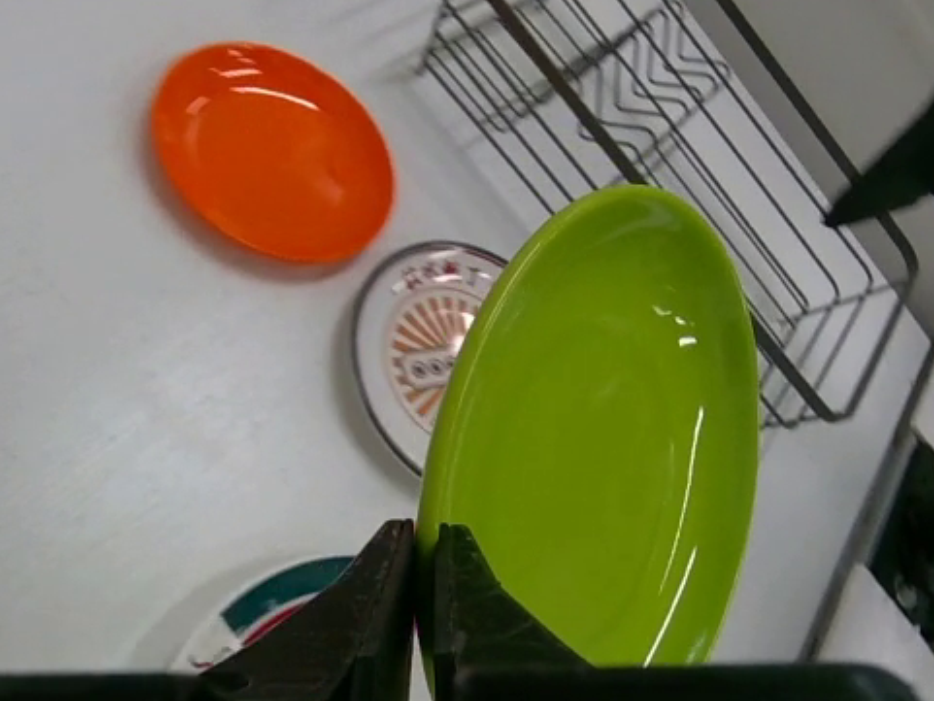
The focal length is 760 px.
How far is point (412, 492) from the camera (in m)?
0.454
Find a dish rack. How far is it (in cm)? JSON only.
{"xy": [595, 123], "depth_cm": 46.7}
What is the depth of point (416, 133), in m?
0.542
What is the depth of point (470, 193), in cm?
55.2
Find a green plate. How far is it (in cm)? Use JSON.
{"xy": [595, 443], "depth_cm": 19.3}
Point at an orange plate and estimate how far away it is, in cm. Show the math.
Location: (263, 142)
Edges: (163, 82), (383, 222)
Size in the image = √((383 - 163)² + (222 - 82)²) = 261 px
Real size ≈ 14.8 cm
Distance = focal length × real size / size in the image = 760 × 14.8 / 261 = 43.1 cm
